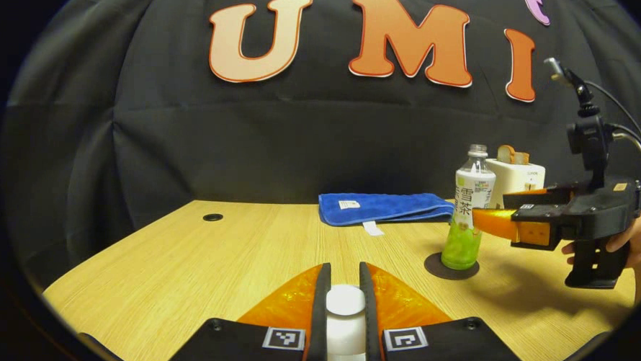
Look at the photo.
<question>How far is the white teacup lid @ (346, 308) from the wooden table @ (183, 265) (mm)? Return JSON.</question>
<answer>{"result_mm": 359}</answer>
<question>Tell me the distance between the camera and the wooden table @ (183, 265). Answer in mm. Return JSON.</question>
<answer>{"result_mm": 332}</answer>
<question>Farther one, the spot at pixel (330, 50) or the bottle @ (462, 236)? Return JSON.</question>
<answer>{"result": "spot at pixel (330, 50)"}</answer>
